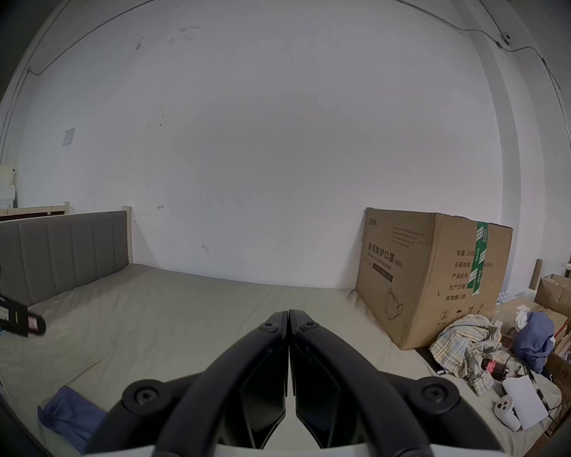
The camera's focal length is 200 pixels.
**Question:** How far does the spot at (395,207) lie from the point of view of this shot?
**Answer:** 1095 mm

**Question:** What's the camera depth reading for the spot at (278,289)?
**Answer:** 1083 mm

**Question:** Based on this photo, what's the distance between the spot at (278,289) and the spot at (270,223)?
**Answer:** 367 mm

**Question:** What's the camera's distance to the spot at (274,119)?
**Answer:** 1061 mm

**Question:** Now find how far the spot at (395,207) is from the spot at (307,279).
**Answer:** 688 mm

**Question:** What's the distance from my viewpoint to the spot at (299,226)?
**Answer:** 1133 mm

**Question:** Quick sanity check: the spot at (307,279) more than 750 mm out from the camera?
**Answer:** yes

